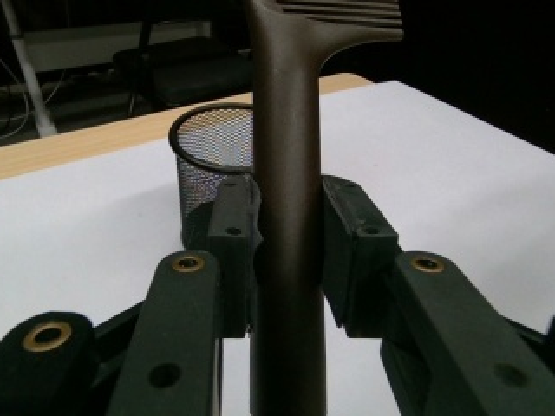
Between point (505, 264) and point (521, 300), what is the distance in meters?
0.038

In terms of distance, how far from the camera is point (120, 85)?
6.213 feet

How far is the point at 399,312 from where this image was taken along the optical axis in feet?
0.229

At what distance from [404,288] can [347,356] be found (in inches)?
7.86

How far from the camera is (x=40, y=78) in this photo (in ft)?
5.474

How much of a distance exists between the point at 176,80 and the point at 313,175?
3.472 feet

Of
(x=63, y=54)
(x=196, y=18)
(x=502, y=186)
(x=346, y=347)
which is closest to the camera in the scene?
(x=346, y=347)

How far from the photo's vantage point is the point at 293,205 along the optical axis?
0.086 metres

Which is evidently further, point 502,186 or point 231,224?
point 502,186

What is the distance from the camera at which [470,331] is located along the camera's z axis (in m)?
0.054

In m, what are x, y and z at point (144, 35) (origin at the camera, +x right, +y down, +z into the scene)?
(-0.326, -0.424, 0.902)

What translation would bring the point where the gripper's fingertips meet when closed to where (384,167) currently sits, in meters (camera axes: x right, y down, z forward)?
(0.112, -0.052, 0.308)

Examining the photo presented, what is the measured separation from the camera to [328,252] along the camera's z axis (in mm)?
87

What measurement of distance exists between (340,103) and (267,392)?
0.498m

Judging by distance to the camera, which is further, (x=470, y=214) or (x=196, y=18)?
(x=196, y=18)

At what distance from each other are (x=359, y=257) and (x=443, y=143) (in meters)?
0.454

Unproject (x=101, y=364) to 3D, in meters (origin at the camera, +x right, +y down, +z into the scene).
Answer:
(-0.029, 0.026, 0.061)

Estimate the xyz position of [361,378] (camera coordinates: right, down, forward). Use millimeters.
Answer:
(52, 106, 234)

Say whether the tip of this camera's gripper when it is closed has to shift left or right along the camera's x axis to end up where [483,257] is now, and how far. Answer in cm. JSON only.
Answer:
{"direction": "right", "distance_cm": 17.1}

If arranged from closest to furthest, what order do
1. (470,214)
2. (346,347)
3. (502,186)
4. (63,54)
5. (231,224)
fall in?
(231,224) → (346,347) → (470,214) → (502,186) → (63,54)

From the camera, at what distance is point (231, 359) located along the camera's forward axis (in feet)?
0.765

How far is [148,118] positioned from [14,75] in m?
1.569

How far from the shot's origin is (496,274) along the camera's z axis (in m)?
0.316

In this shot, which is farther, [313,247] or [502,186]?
[502,186]

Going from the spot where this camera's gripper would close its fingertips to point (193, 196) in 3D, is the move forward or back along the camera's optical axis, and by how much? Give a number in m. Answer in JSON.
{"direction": "forward", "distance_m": 0.138}

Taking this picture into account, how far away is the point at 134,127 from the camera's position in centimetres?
46.9

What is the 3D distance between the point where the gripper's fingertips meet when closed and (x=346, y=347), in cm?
16.6
